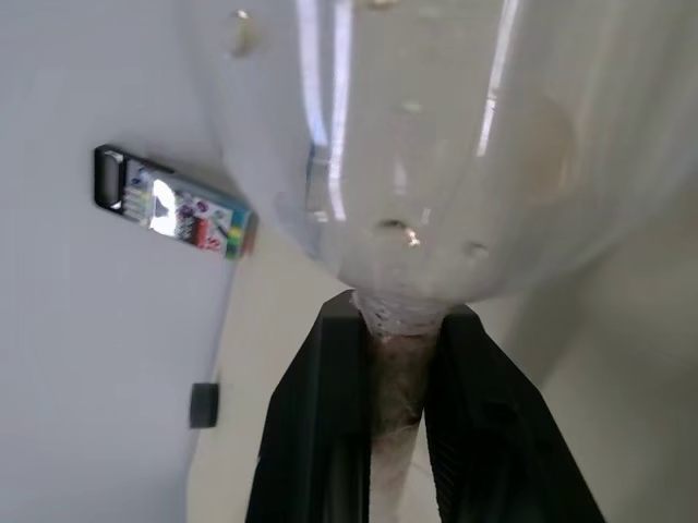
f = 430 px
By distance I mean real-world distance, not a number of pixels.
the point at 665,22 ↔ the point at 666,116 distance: 26 millimetres
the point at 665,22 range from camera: 70 millimetres
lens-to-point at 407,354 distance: 71 millimetres
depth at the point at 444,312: 70 millimetres
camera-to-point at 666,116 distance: 89 millimetres
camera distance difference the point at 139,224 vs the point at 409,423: 510 millimetres
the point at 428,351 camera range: 72 millimetres
